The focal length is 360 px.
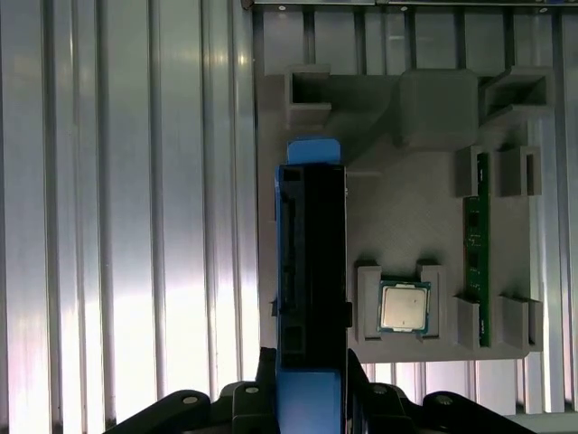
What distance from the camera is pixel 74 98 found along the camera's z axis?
0.268 metres

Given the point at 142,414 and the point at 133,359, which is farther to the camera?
the point at 133,359

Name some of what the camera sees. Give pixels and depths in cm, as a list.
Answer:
- memory stick [476, 262]: 25.5 cm
- processor chip [404, 308]: 25.6 cm
- holder [397, 227]: 26.9 cm
- disk [312, 235]: 11.8 cm

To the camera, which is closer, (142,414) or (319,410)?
(142,414)

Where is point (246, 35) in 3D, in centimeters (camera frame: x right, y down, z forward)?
(-3.3, -14.3, 27.3)

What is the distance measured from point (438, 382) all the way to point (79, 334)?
0.280 m

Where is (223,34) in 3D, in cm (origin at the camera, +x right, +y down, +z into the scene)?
(-5.1, -14.3, 27.3)

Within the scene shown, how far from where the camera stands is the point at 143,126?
27.0cm

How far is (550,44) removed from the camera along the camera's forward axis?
0.923ft

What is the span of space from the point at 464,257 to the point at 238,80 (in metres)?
0.219

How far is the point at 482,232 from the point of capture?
0.249 m

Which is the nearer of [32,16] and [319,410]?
[319,410]

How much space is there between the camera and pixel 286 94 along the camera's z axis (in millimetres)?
230

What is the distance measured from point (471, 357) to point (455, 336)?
0.023m

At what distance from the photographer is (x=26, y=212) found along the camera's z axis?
0.267 metres

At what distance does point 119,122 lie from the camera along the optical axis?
27.0 cm

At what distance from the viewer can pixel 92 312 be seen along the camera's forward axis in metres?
0.269

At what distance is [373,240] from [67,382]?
255 millimetres
